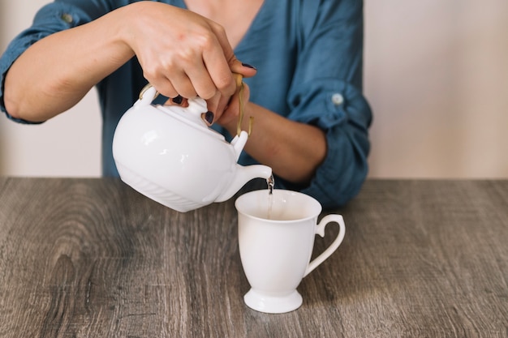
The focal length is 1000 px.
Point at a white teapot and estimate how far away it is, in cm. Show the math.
Location: (179, 155)
Edge pixels: (116, 129), (267, 177)
Apparent size = √((267 - 116)² + (177 - 129)²) = 158 px
Actual size ≈ 15.6 cm
Depth = focal length · actual size / apparent size = 1000 · 15.6 / 158 = 98.7 cm
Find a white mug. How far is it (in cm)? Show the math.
Location: (280, 246)
Edge pixels: (270, 312), (288, 190)
Apparent size = √((288 - 270)² + (312 - 190)²) = 123 px
Actual size ≈ 12.9 cm
Depth = focal length · actual size / apparent size = 1000 · 12.9 / 123 = 104.9 cm
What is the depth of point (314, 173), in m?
1.372
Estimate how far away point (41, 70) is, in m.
1.219
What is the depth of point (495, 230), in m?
1.279
